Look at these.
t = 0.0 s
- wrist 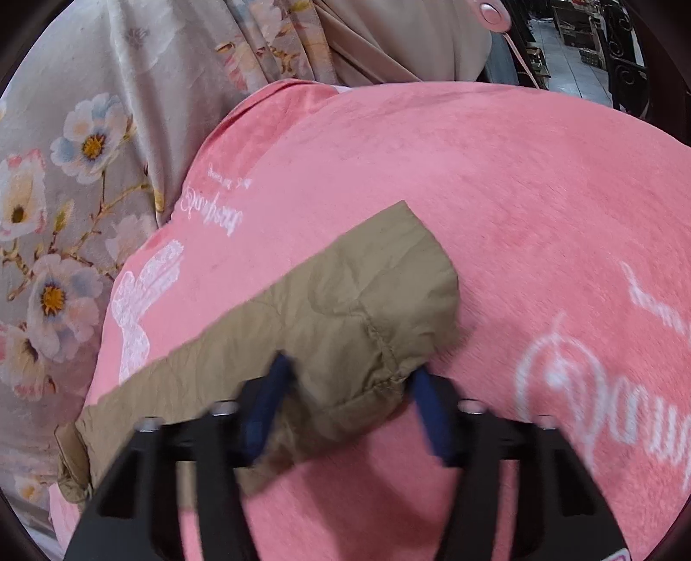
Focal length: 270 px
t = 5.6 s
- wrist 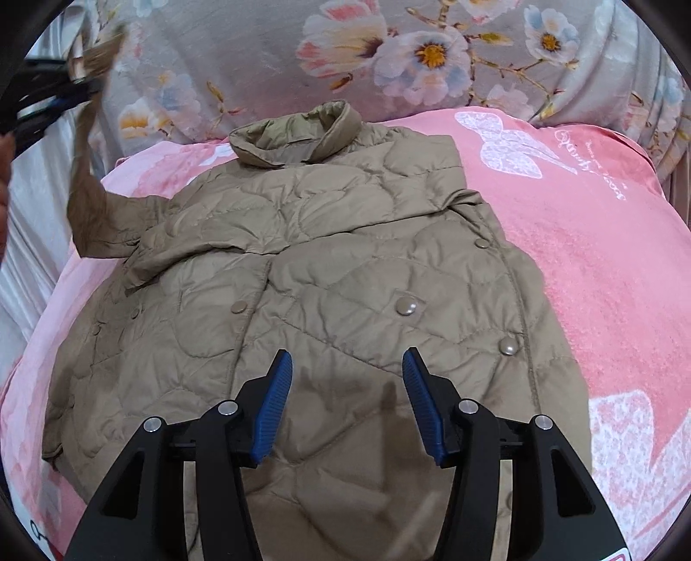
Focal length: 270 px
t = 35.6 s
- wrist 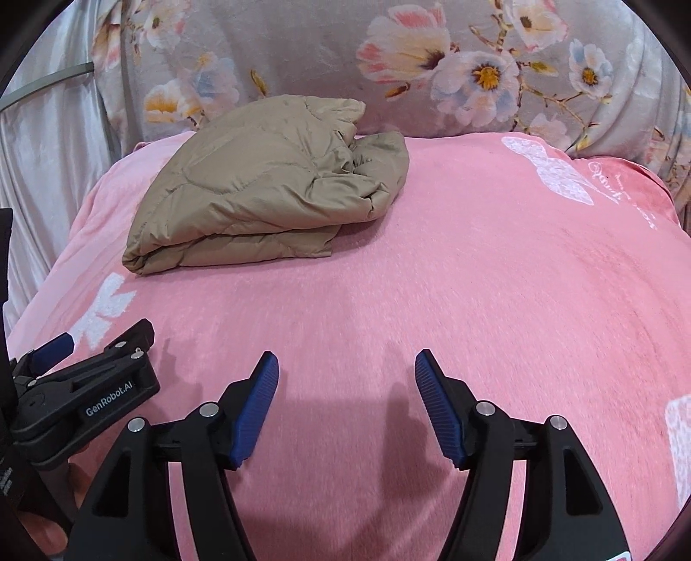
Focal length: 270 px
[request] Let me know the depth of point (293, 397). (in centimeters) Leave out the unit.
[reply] 13.4
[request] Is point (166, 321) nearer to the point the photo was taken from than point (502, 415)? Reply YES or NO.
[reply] NO.
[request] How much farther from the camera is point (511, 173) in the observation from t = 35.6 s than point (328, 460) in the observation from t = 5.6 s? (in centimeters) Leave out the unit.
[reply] 21.0
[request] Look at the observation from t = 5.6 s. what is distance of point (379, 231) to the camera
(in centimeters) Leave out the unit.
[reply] 22.8
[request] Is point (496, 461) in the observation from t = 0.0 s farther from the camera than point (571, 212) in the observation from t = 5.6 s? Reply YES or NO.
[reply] NO.
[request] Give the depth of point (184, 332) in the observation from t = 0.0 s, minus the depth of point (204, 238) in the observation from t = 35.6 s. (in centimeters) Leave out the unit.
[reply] 3.5
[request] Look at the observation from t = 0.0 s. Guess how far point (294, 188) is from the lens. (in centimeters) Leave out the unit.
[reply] 26.7
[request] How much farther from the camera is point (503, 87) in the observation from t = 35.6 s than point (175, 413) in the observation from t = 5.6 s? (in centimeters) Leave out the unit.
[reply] 23.9
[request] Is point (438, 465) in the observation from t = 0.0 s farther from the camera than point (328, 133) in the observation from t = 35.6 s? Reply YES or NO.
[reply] NO.
